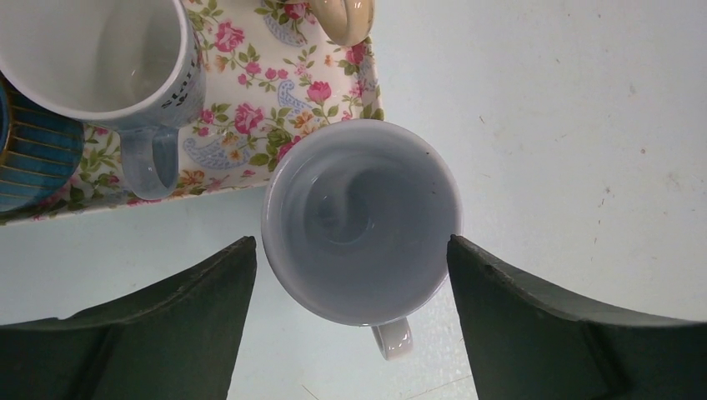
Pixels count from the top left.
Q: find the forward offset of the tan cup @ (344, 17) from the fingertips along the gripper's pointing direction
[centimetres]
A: The tan cup @ (344, 17) is 10.9 centimetres ahead.
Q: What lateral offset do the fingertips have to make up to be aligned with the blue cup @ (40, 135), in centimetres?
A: Roughly 14.6 centimetres left for the blue cup @ (40, 135).
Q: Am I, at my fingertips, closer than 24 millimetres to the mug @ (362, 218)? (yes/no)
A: no
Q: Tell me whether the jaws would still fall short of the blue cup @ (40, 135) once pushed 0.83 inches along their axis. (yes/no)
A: yes
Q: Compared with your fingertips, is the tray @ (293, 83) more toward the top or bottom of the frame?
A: The tray @ (293, 83) is nearer the top of the frame than the fingertips.
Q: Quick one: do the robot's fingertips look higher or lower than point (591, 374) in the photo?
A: The robot's fingertips are higher in the photo.
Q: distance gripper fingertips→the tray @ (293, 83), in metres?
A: About 0.136 metres from the tray @ (293, 83).
